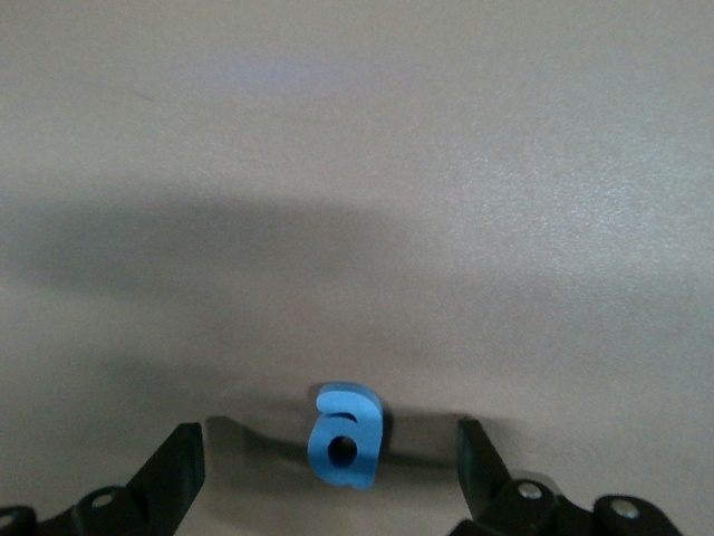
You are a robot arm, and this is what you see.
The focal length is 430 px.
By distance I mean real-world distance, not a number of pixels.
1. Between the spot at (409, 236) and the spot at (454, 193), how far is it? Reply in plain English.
Measured in 3D, the distance from the spot at (454, 193) to the spot at (409, 236) is 2.0 centimetres.
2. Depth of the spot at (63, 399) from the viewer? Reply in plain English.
The spot at (63, 399) lies at roughly 15.8 centimetres from the camera.
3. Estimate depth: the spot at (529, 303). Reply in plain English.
The spot at (529, 303) has a depth from the camera of 14.2 centimetres.
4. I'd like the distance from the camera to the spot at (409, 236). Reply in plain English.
In this image, the depth of the spot at (409, 236) is roughly 14.3 centimetres.
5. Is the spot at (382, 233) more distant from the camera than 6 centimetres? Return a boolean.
True
